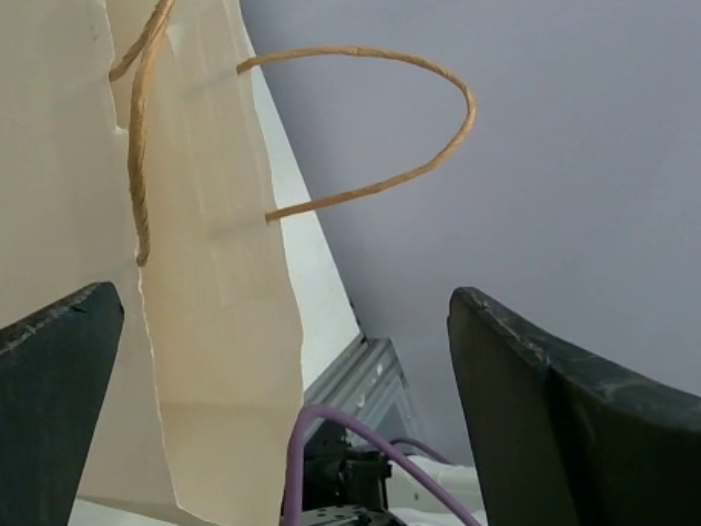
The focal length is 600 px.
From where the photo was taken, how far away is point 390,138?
0.84 meters

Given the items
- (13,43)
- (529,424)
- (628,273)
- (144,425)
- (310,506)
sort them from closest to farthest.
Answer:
(529,424) < (144,425) < (13,43) < (310,506) < (628,273)

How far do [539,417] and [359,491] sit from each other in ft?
1.96

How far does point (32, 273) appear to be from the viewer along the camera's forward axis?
0.829 feet

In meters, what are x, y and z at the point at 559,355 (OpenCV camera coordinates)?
(0.033, 0.015, 0.100)

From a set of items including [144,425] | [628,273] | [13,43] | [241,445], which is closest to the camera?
[144,425]

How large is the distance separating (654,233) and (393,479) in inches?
16.66

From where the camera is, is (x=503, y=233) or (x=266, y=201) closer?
(x=266, y=201)

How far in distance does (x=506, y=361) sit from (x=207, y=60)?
0.834 ft

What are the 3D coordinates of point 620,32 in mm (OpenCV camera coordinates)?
(299, -255, 675)

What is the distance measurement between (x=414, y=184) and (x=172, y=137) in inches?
22.19

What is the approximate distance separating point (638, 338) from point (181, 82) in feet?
2.27

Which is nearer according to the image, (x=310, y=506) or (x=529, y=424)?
(x=529, y=424)

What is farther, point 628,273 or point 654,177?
point 628,273

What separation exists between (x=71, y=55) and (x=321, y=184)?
2.266ft

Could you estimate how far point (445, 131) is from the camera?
0.80m

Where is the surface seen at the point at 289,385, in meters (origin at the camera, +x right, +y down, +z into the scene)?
(-0.032, 0.063, 0.314)

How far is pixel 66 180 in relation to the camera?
234 millimetres

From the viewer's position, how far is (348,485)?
667 mm

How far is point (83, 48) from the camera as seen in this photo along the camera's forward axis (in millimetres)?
221

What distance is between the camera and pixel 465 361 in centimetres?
13.8

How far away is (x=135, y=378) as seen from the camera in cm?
22.0

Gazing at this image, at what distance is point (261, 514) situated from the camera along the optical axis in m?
0.27
